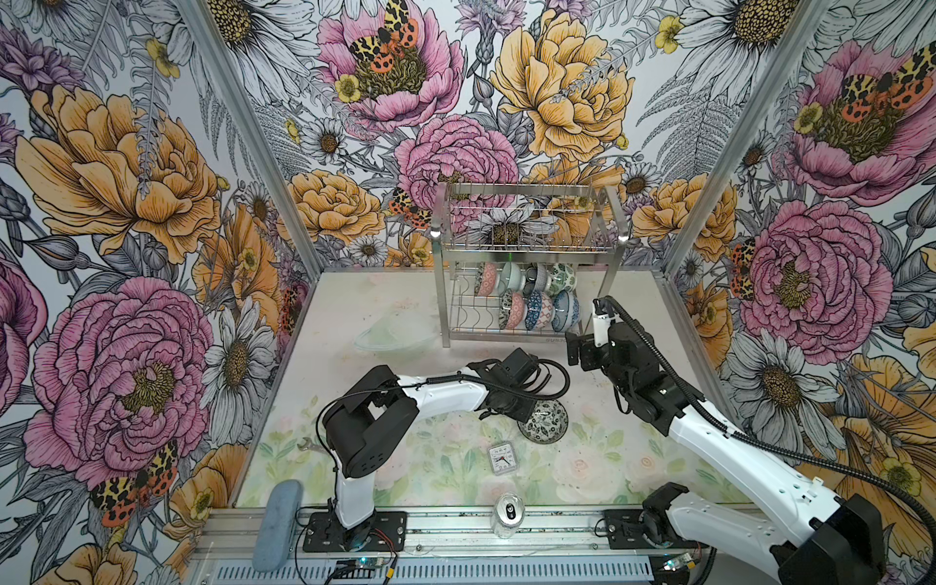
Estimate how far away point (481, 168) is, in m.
1.000
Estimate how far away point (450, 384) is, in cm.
58.5
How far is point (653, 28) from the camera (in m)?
0.771
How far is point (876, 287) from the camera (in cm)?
63.6
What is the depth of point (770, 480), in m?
0.445
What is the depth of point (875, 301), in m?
0.638
